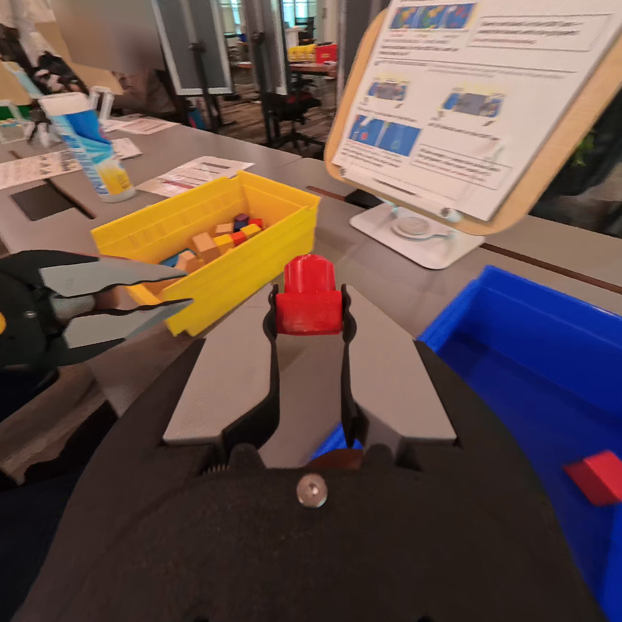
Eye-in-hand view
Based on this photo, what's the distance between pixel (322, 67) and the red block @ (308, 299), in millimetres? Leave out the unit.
2978
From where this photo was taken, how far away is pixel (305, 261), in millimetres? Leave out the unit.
127
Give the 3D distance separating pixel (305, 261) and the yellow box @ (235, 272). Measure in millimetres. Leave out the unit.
265
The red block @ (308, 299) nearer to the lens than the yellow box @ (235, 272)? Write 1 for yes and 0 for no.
1
